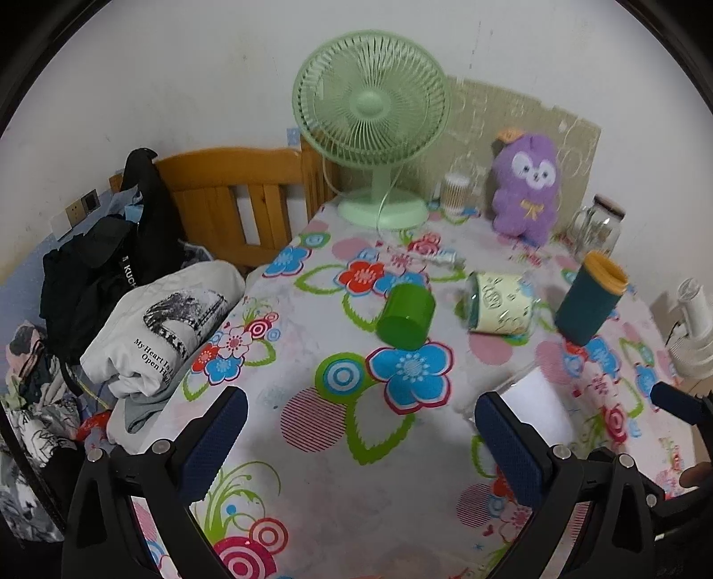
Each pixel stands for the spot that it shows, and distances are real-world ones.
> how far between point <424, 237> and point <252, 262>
55.7 centimetres.
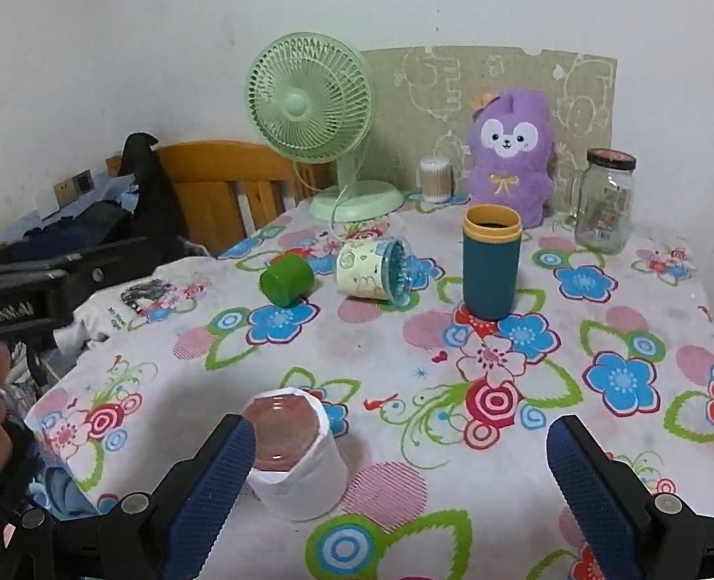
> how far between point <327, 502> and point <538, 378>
21.1 centimetres.
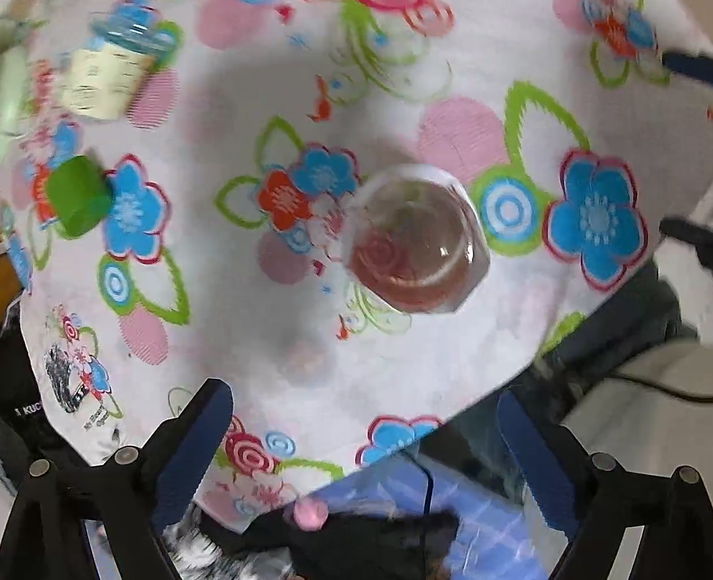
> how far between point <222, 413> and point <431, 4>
24.9 centimetres.
